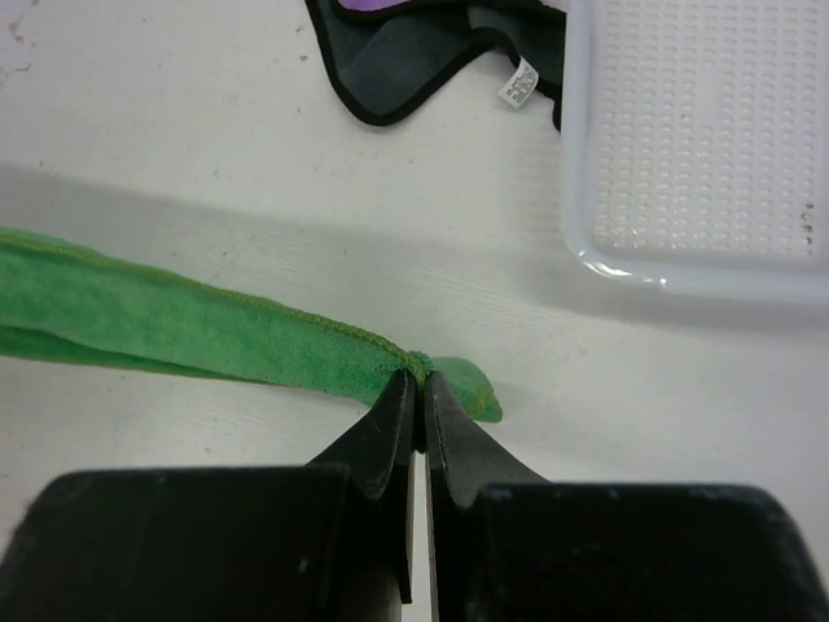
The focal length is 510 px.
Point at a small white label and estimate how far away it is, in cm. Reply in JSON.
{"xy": [516, 91], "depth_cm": 40.3}
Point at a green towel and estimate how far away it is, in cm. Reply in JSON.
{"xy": [75, 305], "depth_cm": 20.8}
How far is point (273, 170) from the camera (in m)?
0.430
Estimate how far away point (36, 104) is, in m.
0.447
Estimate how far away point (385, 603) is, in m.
0.068
